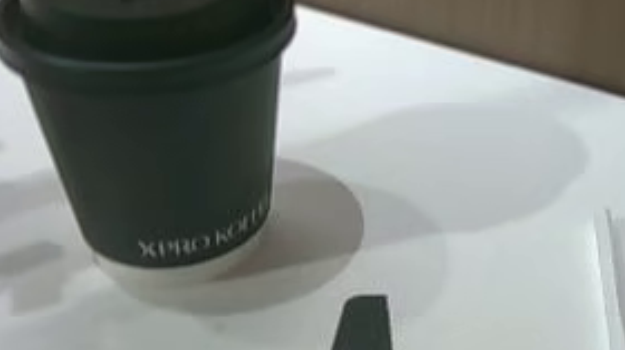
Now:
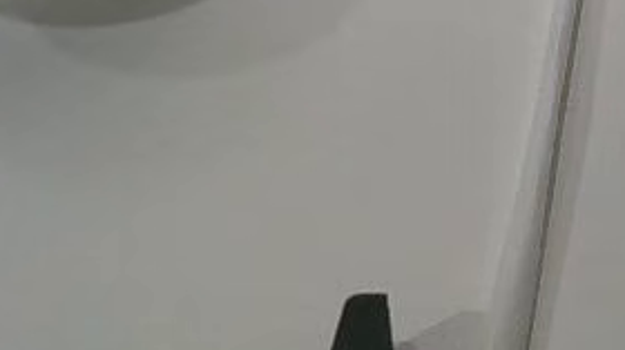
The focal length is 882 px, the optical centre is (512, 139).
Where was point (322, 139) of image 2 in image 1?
out of view
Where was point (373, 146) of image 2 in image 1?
out of view
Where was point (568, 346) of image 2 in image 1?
out of view
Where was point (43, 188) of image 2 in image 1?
out of view
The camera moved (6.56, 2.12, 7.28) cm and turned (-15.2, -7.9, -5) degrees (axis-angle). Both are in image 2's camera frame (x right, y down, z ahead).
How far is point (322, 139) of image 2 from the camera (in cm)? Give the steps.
Match in image 1: out of view, so can't triangulate
Depth by eye: about 20.1 cm
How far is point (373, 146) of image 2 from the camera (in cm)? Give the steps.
Match in image 1: out of view, so can't triangulate
Depth by eye: about 20.1 cm
